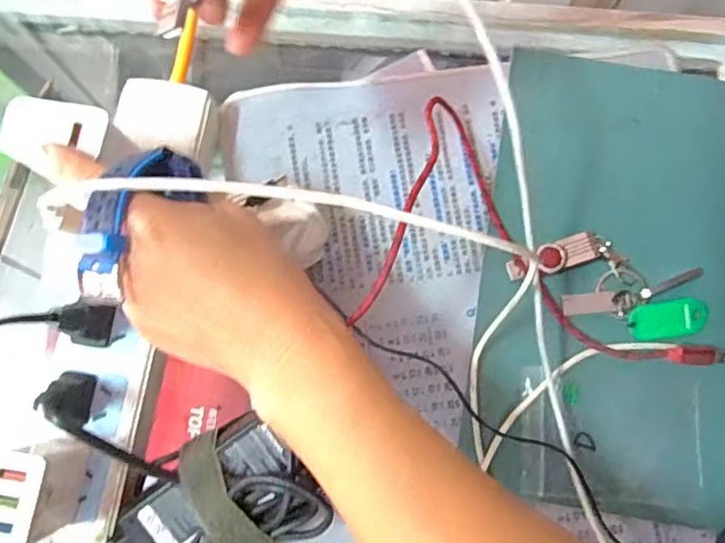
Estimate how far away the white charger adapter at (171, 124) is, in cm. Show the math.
Edges: (117, 103), (216, 132)
True size ≈ 6.1 cm
Size in the image = sqrt((216 - 117)^2 + (132 - 103)^2) = 103 px
Focal length ≈ 600 px
Depth = focal length * true size / size in the image = 600 * 6.1 / 103 = 35.5 cm
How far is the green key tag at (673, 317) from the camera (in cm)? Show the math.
Edges: (628, 327), (708, 314)
True size ≈ 4.7 cm
Size in the image = sqrt((708 - 628)^2 + (327 - 314)^2) = 81 px
Depth = focal length * true size / size in the image = 600 * 4.7 / 81 = 34.8 cm
